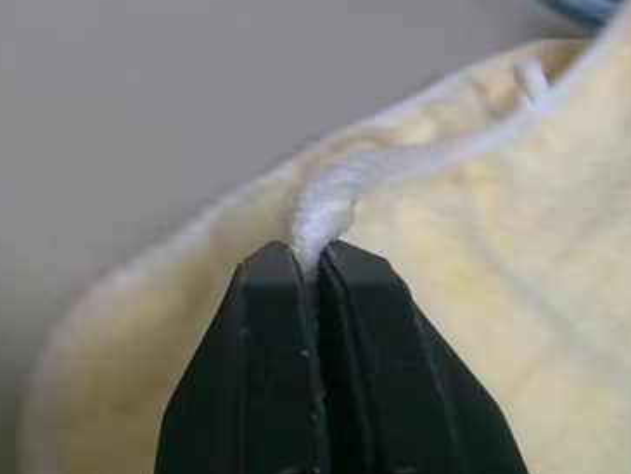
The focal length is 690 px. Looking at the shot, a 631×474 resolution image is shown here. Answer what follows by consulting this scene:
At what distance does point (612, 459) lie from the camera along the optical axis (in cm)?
17.9

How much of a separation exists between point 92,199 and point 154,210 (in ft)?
0.053

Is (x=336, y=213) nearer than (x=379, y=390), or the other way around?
(x=379, y=390)

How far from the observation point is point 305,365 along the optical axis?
0.068 meters

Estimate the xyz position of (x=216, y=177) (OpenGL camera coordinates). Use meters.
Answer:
(-0.029, 0.017, -0.195)

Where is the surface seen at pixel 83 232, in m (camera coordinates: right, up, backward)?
(-0.055, 0.001, -0.158)

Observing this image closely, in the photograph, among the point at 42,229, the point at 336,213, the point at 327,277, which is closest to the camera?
the point at 327,277

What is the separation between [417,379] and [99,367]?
85 millimetres

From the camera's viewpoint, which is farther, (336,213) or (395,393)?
(336,213)

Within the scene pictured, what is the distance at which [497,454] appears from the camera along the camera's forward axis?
65mm

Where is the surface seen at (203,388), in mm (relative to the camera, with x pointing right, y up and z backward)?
(-11, -15, -66)

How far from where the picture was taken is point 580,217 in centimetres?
23.9

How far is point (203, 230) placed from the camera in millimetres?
170

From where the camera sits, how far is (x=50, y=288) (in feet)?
0.470

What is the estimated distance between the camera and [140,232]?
16.5 centimetres

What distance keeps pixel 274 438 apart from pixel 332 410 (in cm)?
1.3

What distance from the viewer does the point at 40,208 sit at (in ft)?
0.519

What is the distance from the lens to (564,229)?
228 millimetres

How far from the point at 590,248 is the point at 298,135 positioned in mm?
102

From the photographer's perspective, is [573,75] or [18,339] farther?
[573,75]

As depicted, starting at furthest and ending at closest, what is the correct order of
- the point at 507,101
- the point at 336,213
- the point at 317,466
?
the point at 507,101, the point at 336,213, the point at 317,466

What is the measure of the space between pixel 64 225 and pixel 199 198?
39mm
